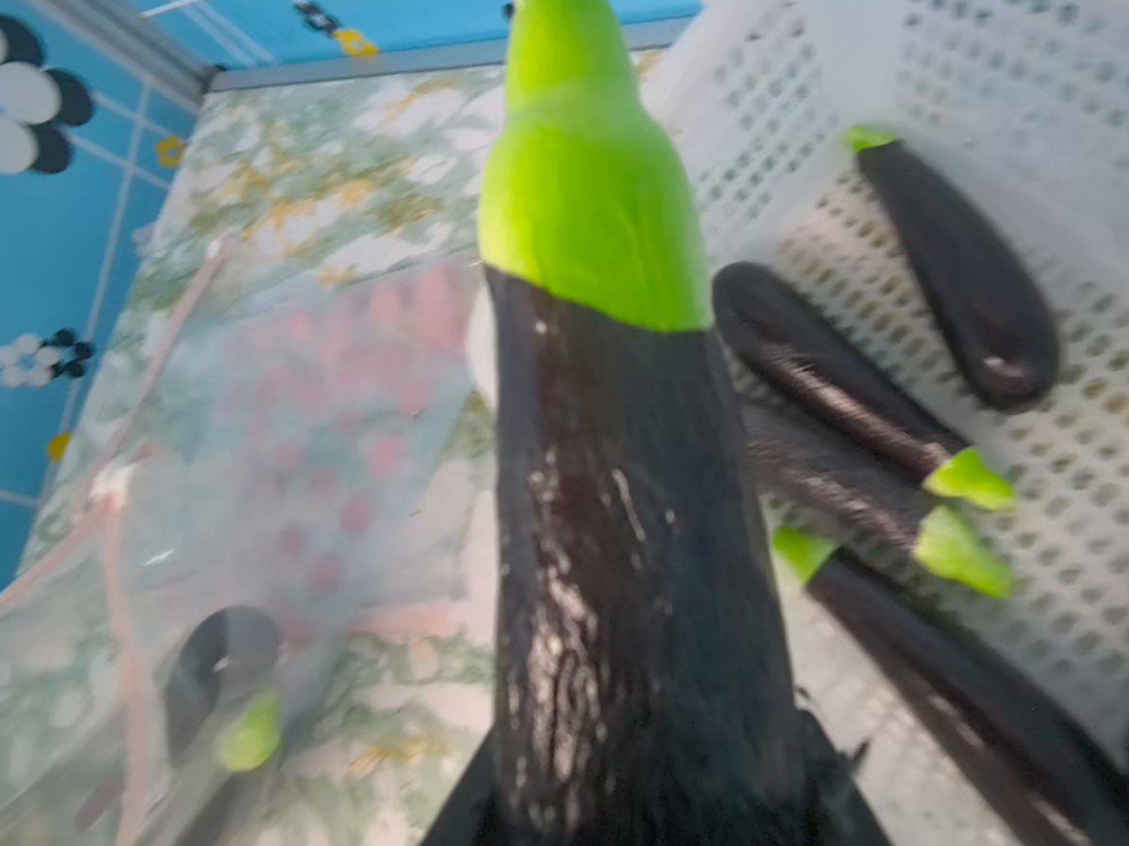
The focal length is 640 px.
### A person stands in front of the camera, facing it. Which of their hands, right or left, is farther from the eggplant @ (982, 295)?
right

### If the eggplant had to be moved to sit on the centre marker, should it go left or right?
left

